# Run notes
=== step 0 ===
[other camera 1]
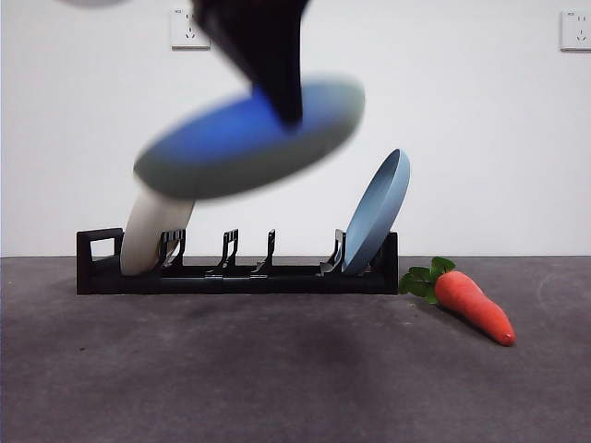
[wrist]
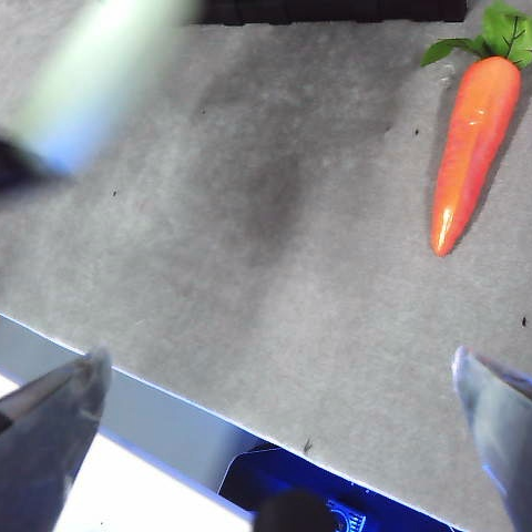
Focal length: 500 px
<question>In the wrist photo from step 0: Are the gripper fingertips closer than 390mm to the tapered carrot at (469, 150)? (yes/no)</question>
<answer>yes</answer>
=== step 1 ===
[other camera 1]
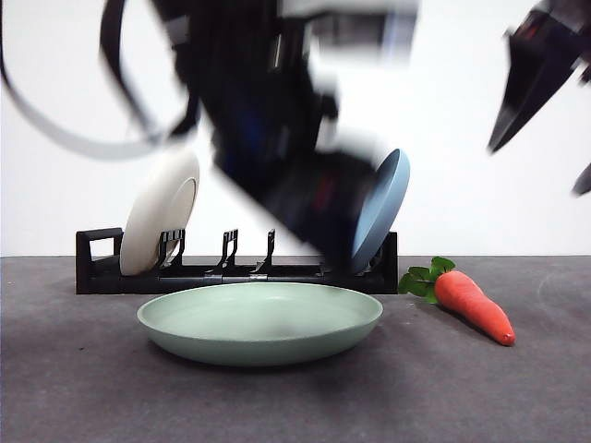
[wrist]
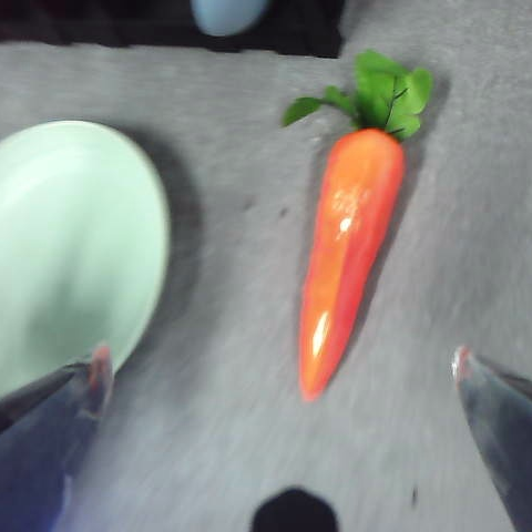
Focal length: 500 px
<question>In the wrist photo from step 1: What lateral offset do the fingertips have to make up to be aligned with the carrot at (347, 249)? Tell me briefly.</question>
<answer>About 31mm right.</answer>
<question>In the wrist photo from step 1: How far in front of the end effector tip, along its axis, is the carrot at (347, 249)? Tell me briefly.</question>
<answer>Roughly 120mm ahead of the tips.</answer>
